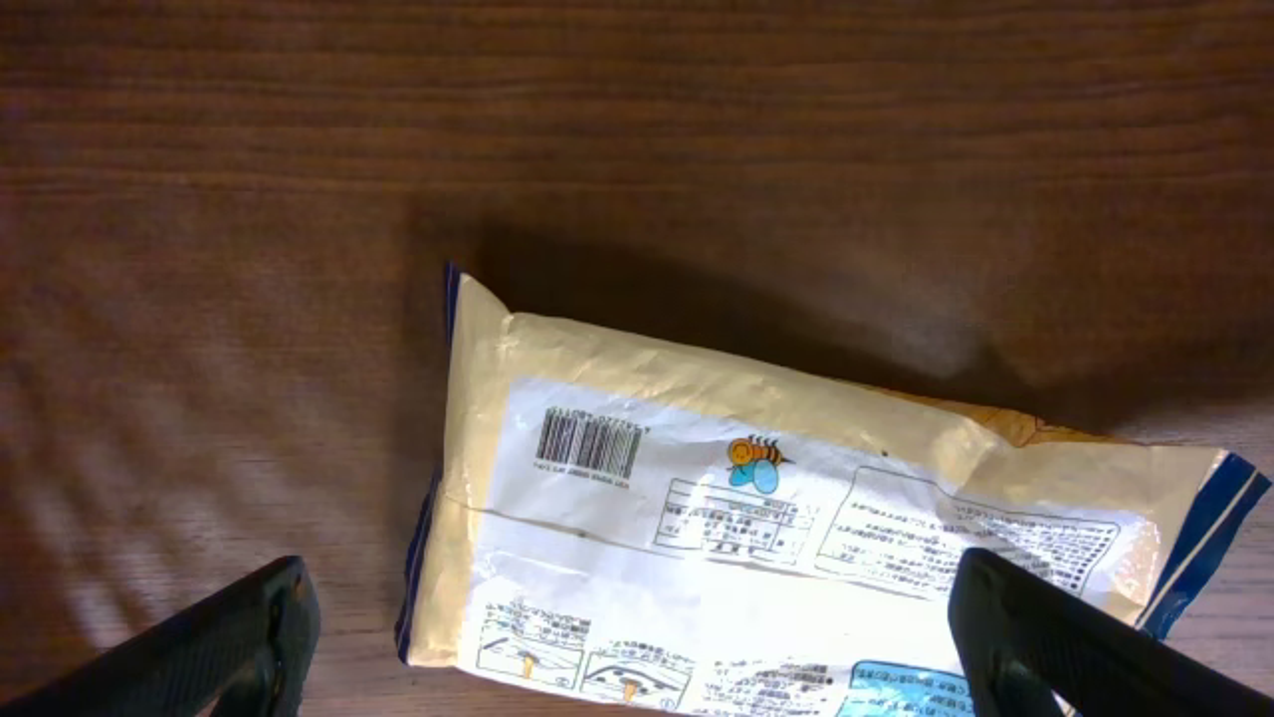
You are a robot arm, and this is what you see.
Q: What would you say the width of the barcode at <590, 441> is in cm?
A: Roughly 1.4 cm
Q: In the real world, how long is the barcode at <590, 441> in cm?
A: Roughly 2.4 cm
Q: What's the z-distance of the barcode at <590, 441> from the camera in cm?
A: Roughly 16.5 cm
